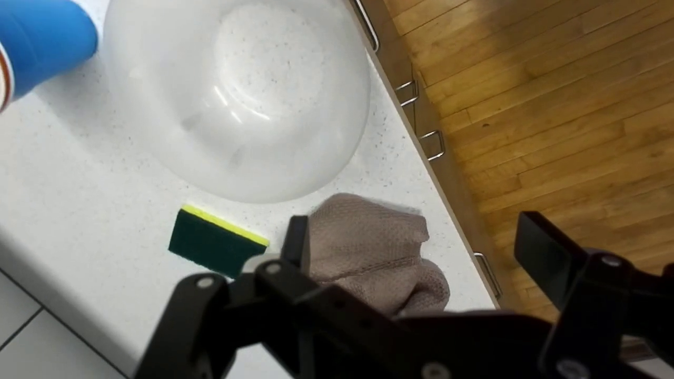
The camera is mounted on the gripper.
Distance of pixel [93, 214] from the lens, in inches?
19.2 inches
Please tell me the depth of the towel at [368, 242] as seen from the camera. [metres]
0.396 metres
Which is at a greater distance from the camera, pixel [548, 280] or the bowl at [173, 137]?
the bowl at [173, 137]
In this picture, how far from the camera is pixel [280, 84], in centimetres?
36.0 centimetres
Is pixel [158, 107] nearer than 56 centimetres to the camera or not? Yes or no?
yes
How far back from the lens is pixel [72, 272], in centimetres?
55.1 centimetres
